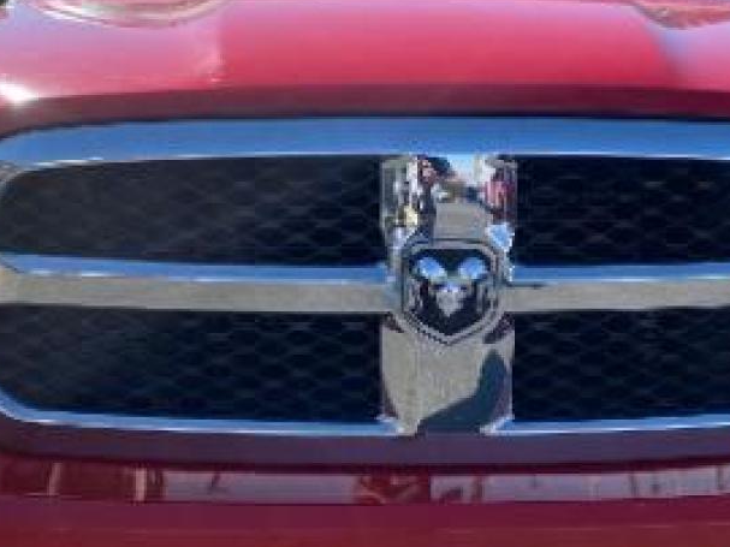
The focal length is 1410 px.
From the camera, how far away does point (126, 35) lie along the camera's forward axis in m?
2.23

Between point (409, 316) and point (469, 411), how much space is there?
0.16 metres

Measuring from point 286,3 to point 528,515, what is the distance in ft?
3.30

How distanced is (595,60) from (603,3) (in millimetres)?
560

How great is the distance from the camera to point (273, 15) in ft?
7.51

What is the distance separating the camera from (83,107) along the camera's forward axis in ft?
6.37

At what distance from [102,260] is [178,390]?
212 millimetres

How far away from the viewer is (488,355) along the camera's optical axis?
76.3 inches

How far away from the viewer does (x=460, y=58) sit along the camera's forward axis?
2.03 meters

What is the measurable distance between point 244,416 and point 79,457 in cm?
23

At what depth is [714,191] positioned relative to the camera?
6.59ft

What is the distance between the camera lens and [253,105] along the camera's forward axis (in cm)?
192

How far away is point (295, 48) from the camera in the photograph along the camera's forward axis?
2057mm

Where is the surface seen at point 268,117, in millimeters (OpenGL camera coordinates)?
(-130, 213, -1925)

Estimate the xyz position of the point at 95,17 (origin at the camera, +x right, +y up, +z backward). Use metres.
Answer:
(-0.47, 0.44, -2.47)

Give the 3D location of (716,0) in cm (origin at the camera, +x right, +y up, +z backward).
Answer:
(75, 58, -299)

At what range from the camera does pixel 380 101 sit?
1937 millimetres

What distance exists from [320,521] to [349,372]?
222 mm
